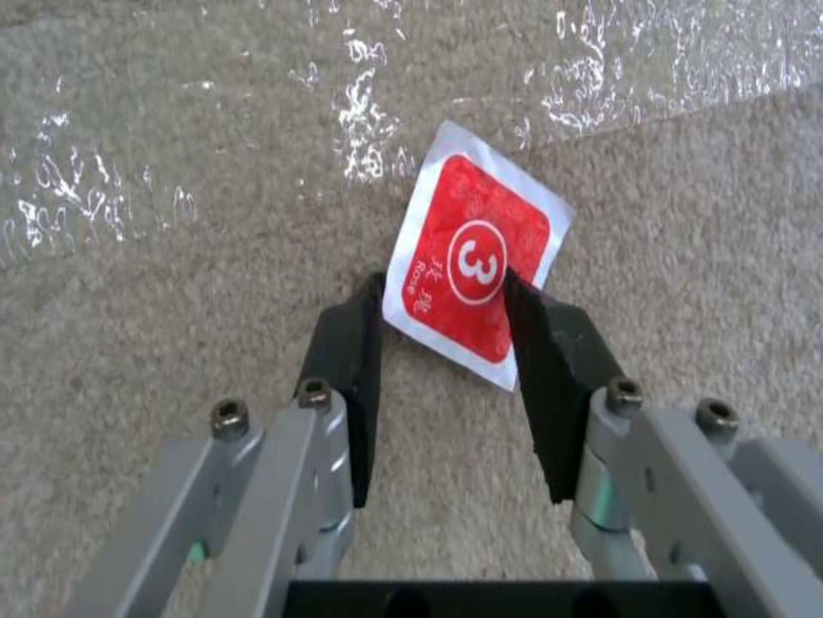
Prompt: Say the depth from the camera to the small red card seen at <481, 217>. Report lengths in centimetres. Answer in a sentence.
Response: The small red card seen at <481, 217> appears at a camera distance of 14.7 centimetres.

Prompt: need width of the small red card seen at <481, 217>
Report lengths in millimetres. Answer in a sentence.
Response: The span of the small red card seen at <481, 217> from edge to edge is 55 millimetres.

